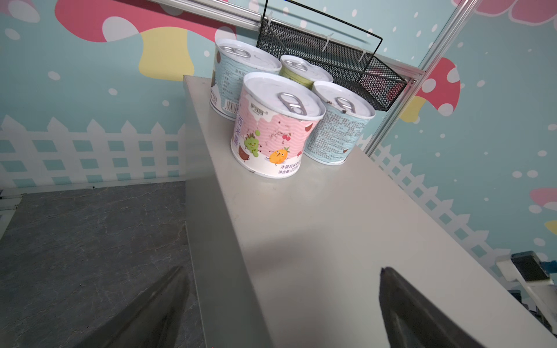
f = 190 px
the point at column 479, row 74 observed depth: 62 centimeters.
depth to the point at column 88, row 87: 39 centimeters.
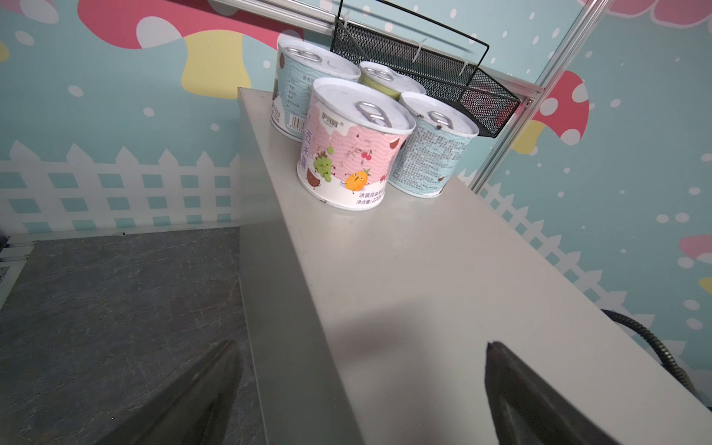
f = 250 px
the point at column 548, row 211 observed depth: 76 centimeters.
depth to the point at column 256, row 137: 22 centimeters.
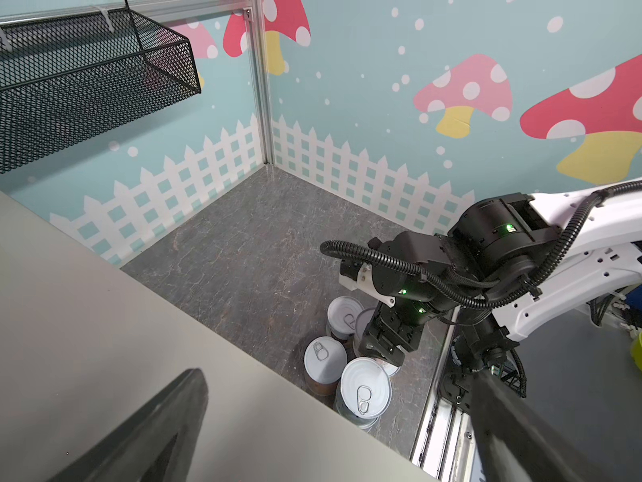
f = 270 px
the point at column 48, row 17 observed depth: 41 centimeters.
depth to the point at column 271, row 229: 75 centimeters.
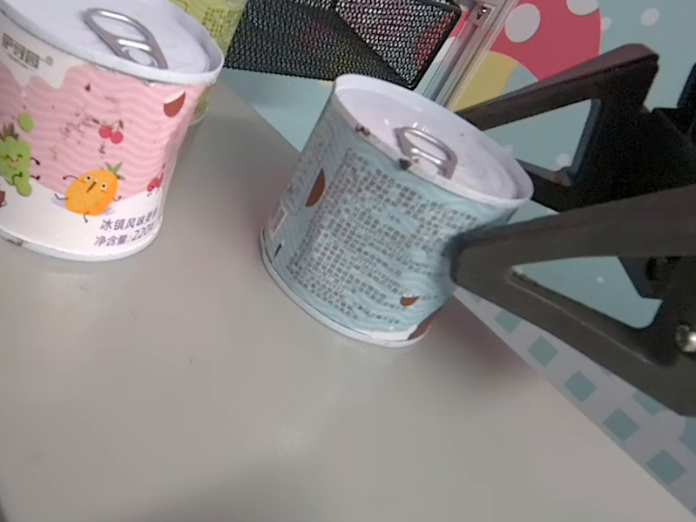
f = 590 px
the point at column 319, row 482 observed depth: 16 centimeters.
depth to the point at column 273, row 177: 28 centimeters.
